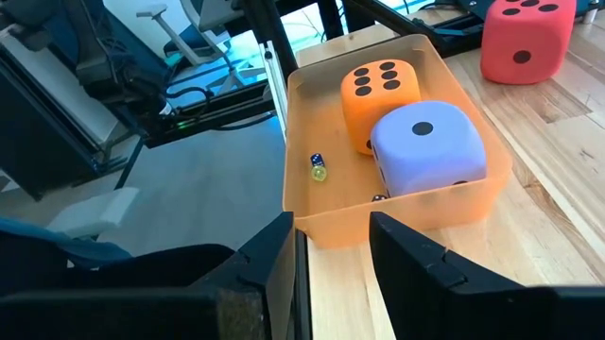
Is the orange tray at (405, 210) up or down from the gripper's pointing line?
Down

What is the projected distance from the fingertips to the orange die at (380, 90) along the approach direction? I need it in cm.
22.4cm

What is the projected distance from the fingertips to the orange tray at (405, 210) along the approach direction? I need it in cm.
12.8cm

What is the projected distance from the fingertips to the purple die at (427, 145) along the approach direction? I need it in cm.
13.9cm

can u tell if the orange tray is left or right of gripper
Right

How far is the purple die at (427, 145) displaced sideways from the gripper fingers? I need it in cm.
8.4cm to the right

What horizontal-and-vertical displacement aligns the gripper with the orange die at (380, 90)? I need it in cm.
6.2cm to the right, 2.1cm up

